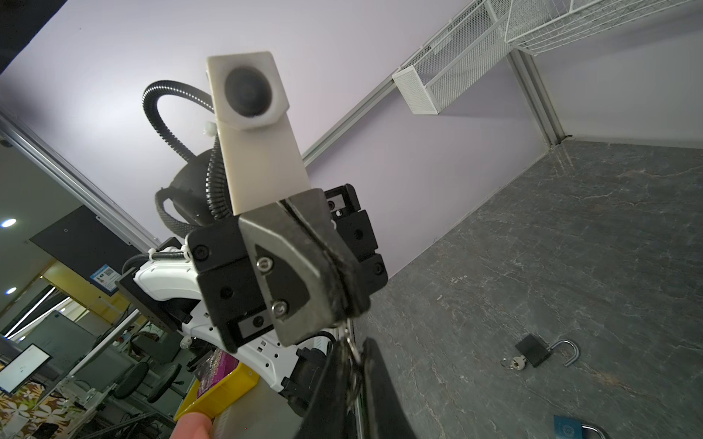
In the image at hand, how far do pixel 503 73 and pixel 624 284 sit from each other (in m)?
0.517

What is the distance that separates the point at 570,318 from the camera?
0.353m

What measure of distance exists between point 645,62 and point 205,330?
0.853m

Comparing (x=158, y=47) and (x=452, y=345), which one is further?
(x=158, y=47)

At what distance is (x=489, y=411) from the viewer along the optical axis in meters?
0.343

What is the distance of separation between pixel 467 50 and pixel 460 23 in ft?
0.511

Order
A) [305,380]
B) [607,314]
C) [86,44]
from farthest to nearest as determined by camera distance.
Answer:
[86,44] > [305,380] > [607,314]

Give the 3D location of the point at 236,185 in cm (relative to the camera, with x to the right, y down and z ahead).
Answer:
(-5.7, -1.6, 12.4)

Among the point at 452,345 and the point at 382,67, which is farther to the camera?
the point at 382,67

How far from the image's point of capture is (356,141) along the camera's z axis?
0.646 m

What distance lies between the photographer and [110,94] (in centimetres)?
57.8

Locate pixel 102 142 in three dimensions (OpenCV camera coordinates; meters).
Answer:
(-0.607, -0.176, 0.609)

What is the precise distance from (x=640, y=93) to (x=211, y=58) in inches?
27.58

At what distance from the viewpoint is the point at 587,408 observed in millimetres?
283

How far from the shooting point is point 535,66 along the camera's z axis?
60.2cm

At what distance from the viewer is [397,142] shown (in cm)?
65.4

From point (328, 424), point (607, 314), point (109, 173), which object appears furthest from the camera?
point (109, 173)

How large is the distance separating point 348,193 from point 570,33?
0.413 metres

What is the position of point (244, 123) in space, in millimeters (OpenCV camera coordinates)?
(-54, -46, 125)

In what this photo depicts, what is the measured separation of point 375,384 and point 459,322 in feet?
1.510

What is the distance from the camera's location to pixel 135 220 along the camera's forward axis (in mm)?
673

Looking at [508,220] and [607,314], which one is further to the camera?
[508,220]

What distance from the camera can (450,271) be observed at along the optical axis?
570 millimetres
